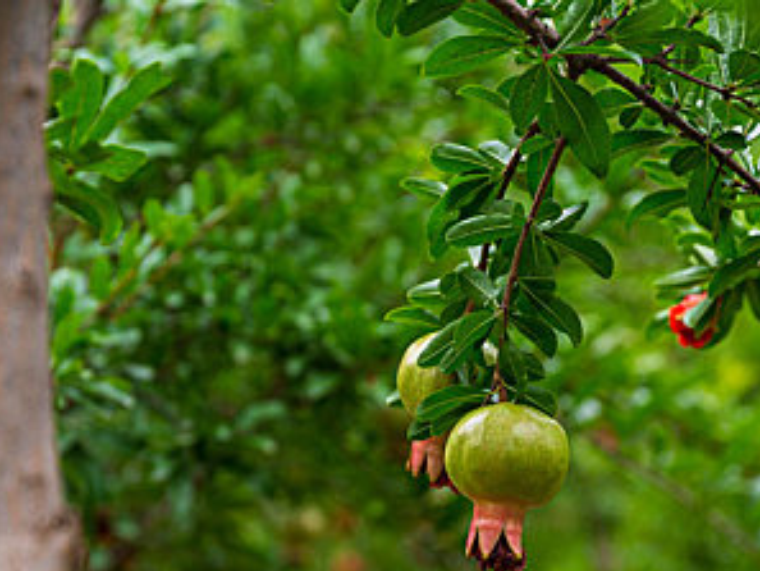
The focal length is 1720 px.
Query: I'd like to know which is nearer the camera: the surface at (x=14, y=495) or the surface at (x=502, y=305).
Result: The surface at (x=14, y=495).
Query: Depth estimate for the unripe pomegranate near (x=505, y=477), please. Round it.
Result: Around 0.63 meters.
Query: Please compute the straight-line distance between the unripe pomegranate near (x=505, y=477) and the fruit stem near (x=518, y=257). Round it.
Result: Around 0.08 meters.
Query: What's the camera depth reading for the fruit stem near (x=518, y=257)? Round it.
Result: Around 0.64 meters.
